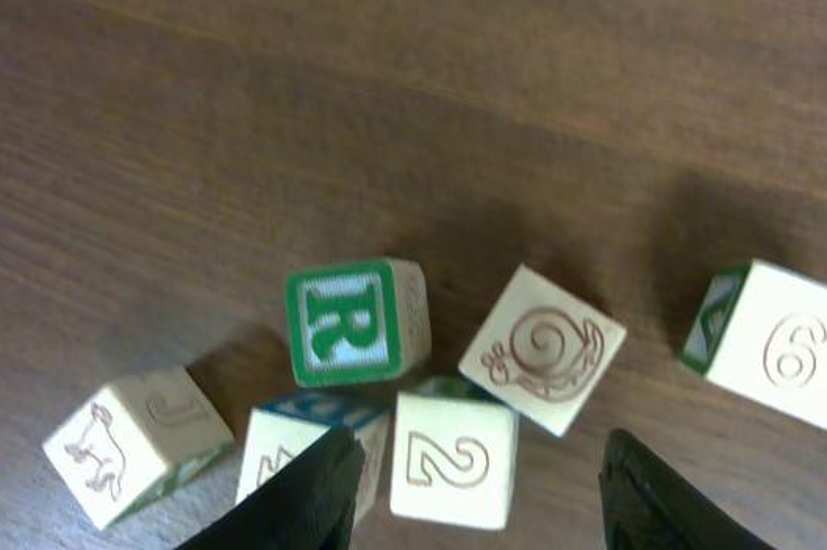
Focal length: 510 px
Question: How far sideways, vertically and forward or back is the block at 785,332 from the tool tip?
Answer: 70mm to the right, 10mm up and 27mm forward.

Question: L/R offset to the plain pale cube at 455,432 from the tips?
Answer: 5mm to the left, more or less.

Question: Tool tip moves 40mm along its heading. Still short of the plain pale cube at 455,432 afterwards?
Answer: No.

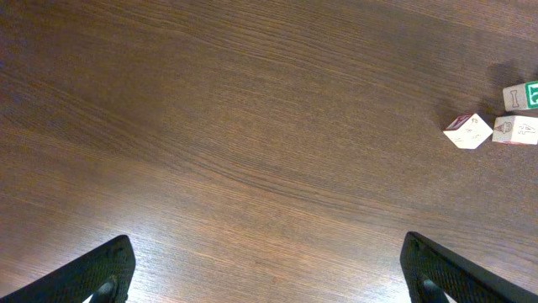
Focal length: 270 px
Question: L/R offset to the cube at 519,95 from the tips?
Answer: 293mm to the right, more or less.

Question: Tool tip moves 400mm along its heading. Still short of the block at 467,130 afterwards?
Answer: No.

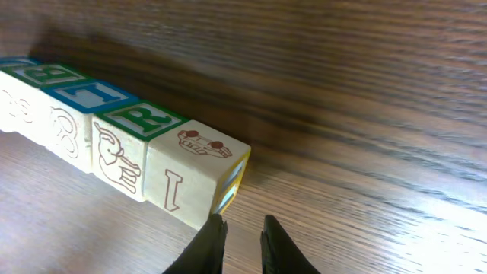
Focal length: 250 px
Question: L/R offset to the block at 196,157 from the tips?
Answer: 16mm to the left, more or less.

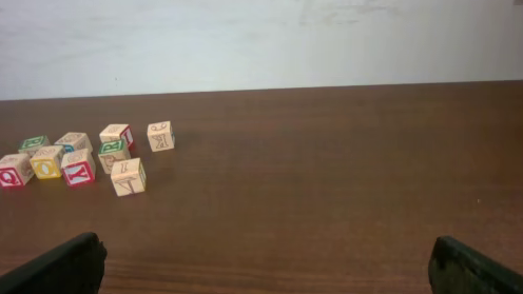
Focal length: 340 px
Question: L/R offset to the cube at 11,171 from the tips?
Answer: 311mm to the left, more or less.

